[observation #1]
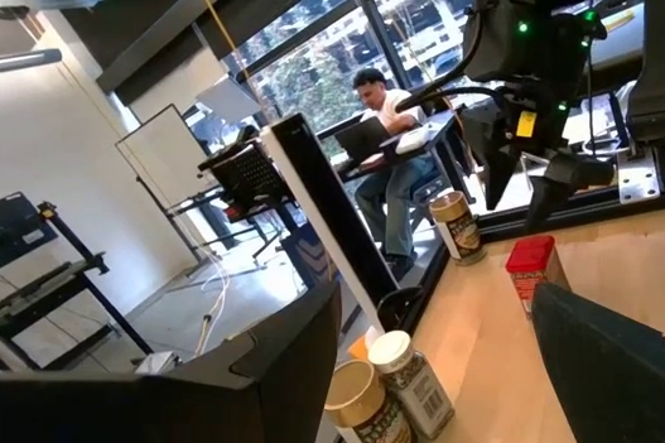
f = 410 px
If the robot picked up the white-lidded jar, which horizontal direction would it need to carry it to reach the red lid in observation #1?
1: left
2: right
2
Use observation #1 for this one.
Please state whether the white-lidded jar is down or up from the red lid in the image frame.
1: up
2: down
2
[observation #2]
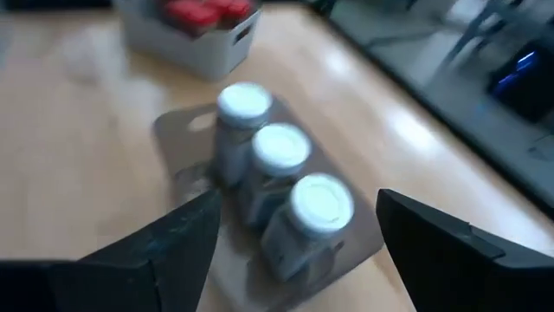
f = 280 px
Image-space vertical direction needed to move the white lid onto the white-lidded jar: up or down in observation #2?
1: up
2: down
2
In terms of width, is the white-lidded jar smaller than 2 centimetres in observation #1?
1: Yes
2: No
2
